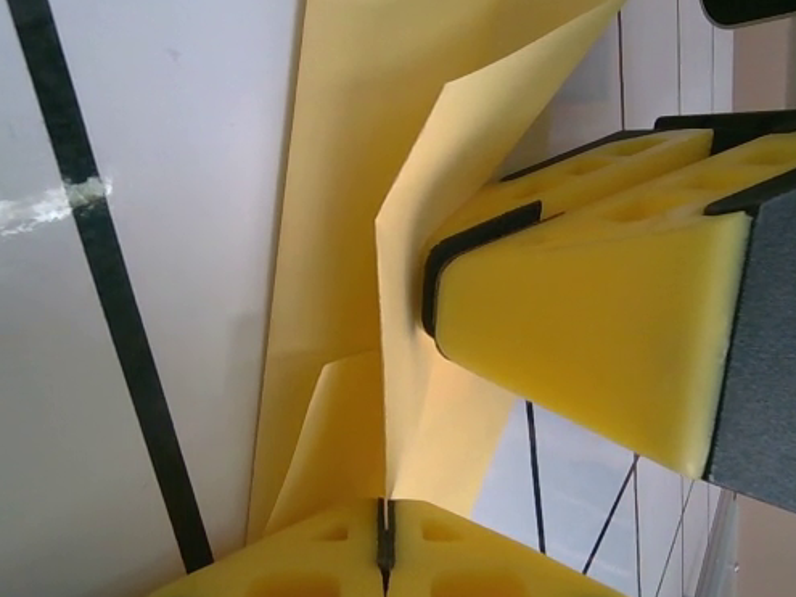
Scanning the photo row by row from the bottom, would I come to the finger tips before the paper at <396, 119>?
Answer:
yes
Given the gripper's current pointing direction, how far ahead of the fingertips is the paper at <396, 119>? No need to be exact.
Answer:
4 centimetres
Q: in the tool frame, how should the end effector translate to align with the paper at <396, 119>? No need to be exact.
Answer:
right 0 centimetres, then up 5 centimetres
